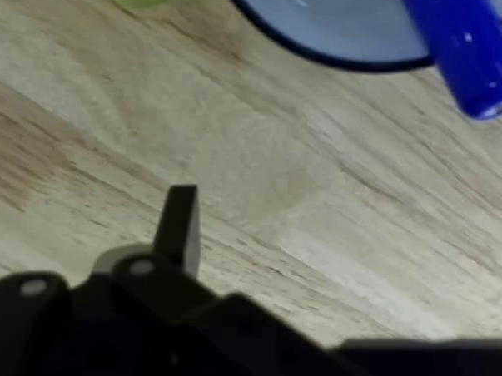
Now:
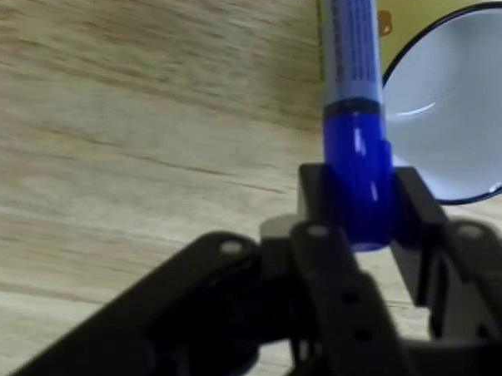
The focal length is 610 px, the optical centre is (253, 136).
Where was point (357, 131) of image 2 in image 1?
moved
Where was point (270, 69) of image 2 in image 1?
out of view
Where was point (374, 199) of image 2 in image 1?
moved
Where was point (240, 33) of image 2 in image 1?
out of view
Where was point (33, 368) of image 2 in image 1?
on the gripper
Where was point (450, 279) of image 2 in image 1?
on the gripper
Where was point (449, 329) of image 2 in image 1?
on the gripper
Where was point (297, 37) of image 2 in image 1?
out of view
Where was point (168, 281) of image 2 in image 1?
on the gripper
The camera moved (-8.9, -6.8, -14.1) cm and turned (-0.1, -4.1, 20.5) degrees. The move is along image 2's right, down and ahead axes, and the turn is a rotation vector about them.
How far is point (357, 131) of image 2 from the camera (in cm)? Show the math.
Same point in image 1: it moved, so can't triangulate
Depth ≈ 16.7 cm
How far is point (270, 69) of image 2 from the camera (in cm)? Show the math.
Same point in image 1: out of view, so can't triangulate
Depth ≈ 33.5 cm
